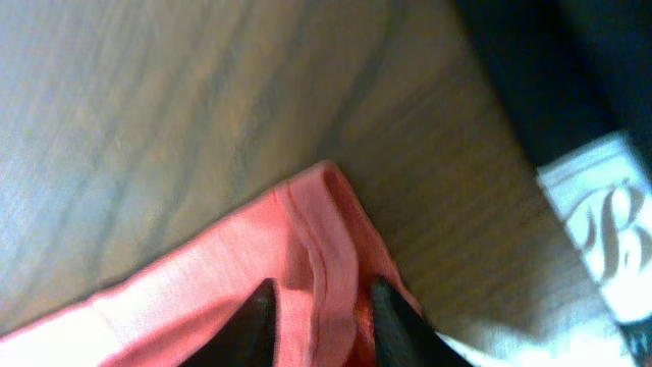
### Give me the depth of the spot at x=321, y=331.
Approximately 0.100 m

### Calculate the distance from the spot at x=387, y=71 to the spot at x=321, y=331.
Approximately 0.077 m

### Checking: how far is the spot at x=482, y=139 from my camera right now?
Approximately 0.079 m

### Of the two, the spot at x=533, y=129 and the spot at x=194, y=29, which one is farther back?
The spot at x=194, y=29

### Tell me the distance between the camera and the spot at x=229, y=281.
Approximately 0.118 m

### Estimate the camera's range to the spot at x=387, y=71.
Approximately 0.086 m

